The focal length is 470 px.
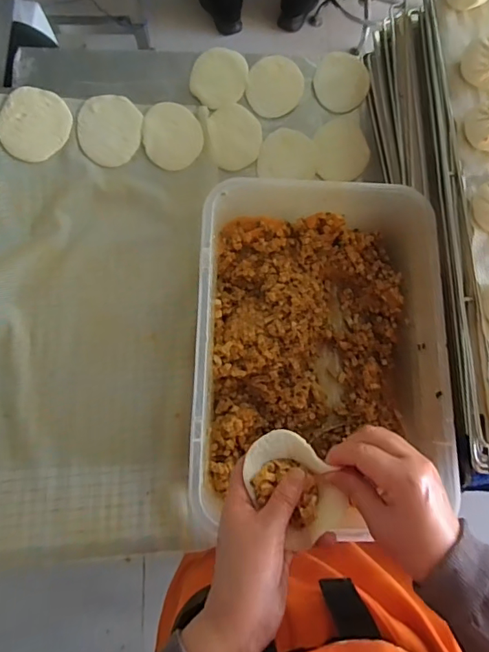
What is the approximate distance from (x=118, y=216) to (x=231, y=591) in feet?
1.50

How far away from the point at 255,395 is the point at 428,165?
37.3 centimetres

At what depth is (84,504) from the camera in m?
0.59

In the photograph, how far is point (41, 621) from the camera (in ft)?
4.38

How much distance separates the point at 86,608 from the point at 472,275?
1.39 meters

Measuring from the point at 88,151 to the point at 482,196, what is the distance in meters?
0.50

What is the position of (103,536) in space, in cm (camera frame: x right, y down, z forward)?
(-16.5, 23.9, 58.4)

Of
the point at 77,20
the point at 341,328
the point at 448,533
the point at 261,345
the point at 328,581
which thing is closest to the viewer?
the point at 448,533

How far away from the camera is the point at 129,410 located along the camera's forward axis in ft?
1.99

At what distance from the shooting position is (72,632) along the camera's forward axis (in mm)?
1380

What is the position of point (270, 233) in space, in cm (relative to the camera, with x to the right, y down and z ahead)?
(3.5, -13.1, 62.0)

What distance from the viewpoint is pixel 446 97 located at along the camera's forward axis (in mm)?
524

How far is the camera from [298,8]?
1413 millimetres

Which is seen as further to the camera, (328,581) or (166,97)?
(166,97)

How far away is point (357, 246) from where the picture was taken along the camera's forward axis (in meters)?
0.63

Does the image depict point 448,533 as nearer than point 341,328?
Yes

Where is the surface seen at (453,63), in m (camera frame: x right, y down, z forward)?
(0.254, -0.322, 0.527)

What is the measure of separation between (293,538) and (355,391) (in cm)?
24.3

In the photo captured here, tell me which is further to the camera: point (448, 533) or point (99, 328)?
point (99, 328)

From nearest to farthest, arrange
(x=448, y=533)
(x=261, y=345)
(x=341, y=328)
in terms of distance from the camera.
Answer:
(x=448, y=533)
(x=261, y=345)
(x=341, y=328)

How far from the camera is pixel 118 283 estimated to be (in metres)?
0.62

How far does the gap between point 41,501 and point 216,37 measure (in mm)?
1572

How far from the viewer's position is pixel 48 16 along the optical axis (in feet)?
4.16
